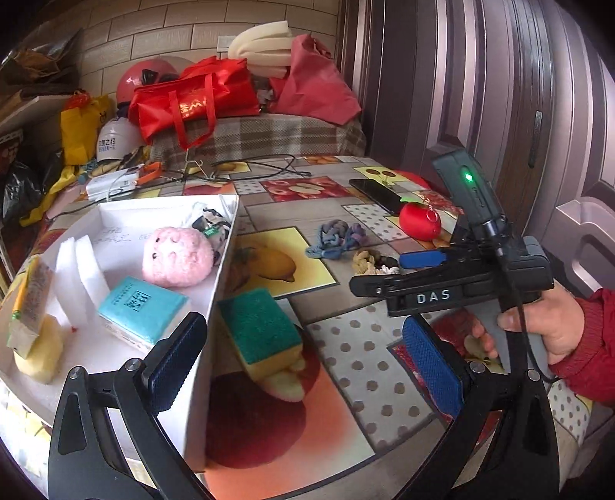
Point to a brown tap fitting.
I'd need a view that shows the brown tap fitting, and this one doesn't.
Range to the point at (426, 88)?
651 mm
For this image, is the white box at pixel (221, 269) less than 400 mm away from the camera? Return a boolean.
true
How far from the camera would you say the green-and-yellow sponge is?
143 mm
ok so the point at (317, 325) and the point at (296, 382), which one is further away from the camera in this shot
the point at (317, 325)
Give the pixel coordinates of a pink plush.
(177, 257)
